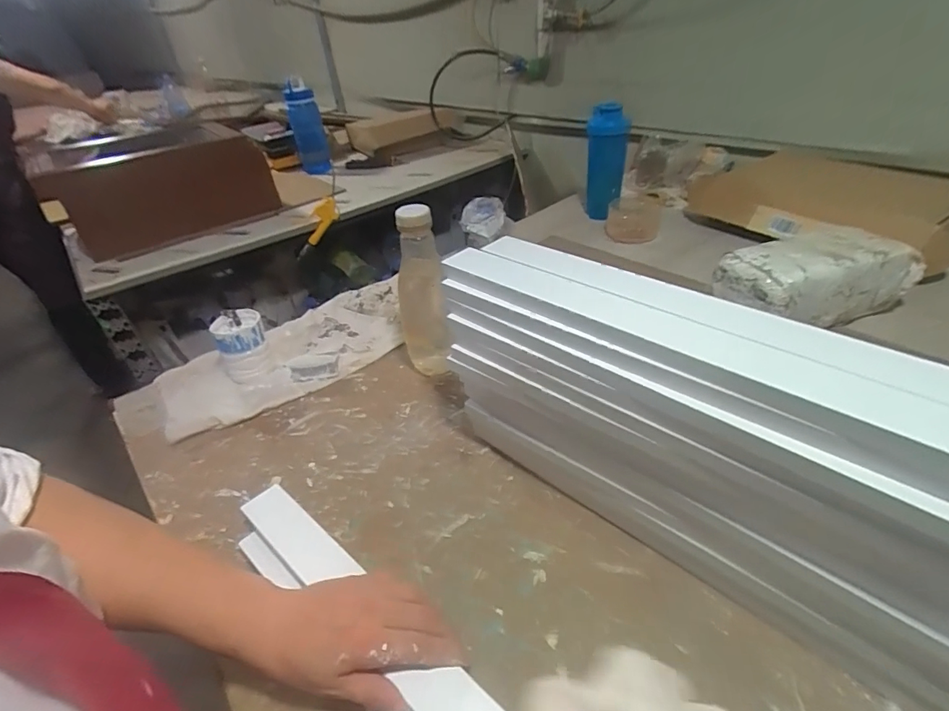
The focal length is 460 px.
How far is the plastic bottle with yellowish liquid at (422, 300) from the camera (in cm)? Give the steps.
Edge pixels: (410, 204), (431, 377)
Actual span ≈ 22.8 cm
Span in the image = √((431 - 410)² + (377 - 204)²) = 174 px
Depth = focal length · actual span / span in the image = 460 · 22.8 / 174 = 60.3 cm
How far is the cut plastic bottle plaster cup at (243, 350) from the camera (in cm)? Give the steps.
Edge pixels: (239, 309), (239, 383)
Actual span ≈ 10.8 cm
Span in the image = 383 - 309 = 74 px
Depth = focal length · actual span / span in the image = 460 · 10.8 / 74 = 67.1 cm
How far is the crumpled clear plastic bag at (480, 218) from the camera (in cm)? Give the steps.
Edge pixels: (460, 219), (506, 219)
Actual span ≈ 8.6 cm
Span in the image = 506 - 460 = 46 px
Depth = focal length · actual span / span in the image = 460 · 8.6 / 46 = 86.0 cm
